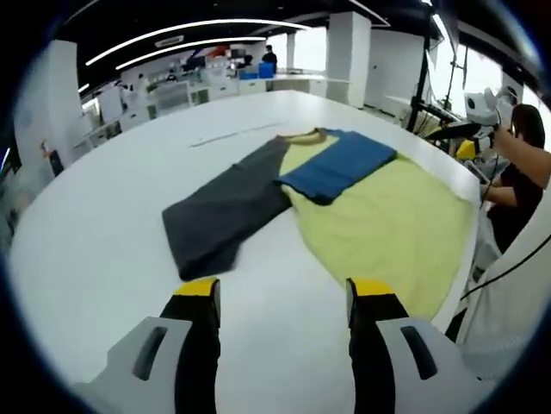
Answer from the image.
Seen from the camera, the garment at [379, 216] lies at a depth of 0.234 meters.
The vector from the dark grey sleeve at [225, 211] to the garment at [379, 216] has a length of 0.213 meters.
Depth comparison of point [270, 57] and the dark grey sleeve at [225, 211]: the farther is point [270, 57].
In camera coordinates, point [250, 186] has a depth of 0.277 meters.
